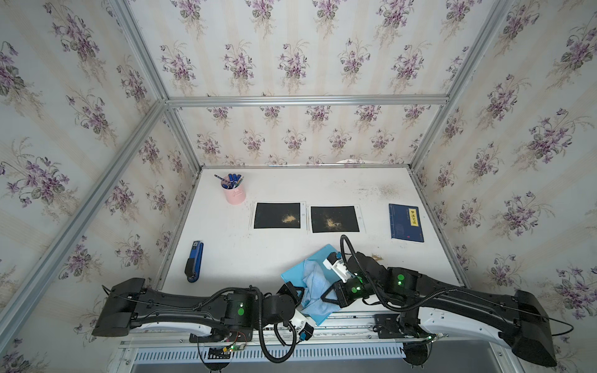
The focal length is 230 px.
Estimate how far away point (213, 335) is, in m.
0.616
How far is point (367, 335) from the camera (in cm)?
74.4
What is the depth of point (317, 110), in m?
1.049
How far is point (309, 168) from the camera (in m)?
1.251
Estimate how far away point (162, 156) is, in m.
0.973
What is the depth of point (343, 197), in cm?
112.1
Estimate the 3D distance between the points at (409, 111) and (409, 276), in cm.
79.3
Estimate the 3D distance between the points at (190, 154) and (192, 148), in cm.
3.4
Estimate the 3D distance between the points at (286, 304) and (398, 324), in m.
0.435
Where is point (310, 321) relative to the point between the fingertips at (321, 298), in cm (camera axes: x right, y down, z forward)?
-3.9, 3.7, -6.2
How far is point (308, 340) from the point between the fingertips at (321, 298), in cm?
12.2
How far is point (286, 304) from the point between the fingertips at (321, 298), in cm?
19.7
